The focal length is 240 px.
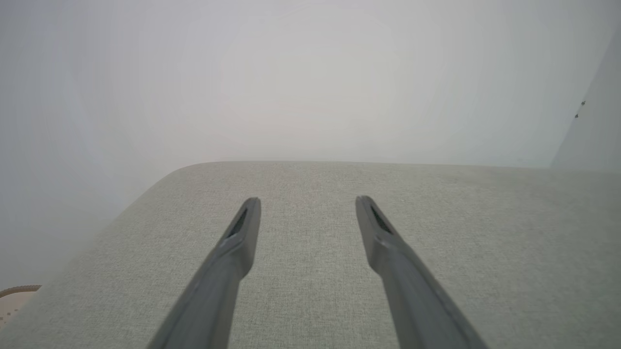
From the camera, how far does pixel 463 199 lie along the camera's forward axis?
0.367 meters

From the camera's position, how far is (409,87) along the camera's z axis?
60.1 centimetres

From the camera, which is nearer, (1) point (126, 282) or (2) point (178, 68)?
(1) point (126, 282)

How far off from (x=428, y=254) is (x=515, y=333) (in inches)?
3.82

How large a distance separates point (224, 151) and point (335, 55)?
39.4cm

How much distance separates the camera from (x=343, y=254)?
27.9cm

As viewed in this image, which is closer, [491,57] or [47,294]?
[47,294]

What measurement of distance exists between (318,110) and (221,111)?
0.254 m

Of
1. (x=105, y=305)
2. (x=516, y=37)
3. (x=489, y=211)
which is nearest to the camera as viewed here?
(x=105, y=305)

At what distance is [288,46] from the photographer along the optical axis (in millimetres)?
553

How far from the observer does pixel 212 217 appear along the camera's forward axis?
35.3 cm

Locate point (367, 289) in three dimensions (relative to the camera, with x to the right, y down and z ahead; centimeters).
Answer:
(6.0, 12.5, 24.1)

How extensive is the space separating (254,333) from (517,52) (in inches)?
30.69

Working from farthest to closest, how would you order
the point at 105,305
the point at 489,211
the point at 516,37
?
the point at 516,37 > the point at 489,211 > the point at 105,305

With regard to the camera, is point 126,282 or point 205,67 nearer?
point 126,282

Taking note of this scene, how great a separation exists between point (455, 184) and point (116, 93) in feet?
2.635

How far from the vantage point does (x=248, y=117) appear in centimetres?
64.5

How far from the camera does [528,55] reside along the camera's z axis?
563mm

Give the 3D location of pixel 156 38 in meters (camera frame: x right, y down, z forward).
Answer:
(-0.349, -0.296, 0.552)

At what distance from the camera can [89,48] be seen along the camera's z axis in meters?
0.560

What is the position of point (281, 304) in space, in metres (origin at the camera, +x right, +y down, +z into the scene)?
(-0.025, 0.135, 0.232)

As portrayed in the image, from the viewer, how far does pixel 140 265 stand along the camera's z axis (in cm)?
28.2

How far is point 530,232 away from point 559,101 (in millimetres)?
566
